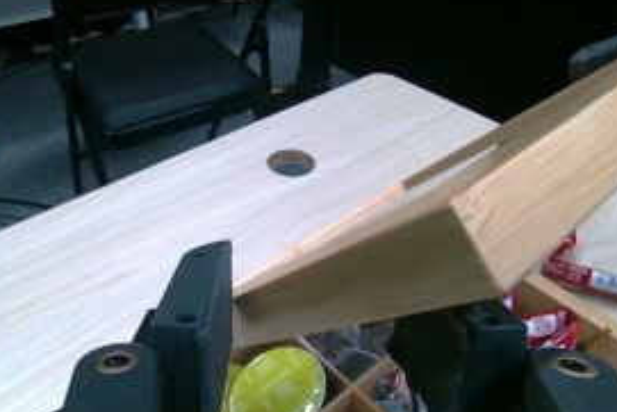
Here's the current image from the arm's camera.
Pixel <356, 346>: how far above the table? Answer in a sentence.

It's 7.0 centimetres up.

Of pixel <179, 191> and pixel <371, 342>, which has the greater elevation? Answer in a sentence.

It's pixel <371, 342>.

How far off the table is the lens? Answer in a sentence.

The camera is at 29.4 centimetres.

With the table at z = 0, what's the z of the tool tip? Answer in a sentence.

I'd estimate 20.9 centimetres.

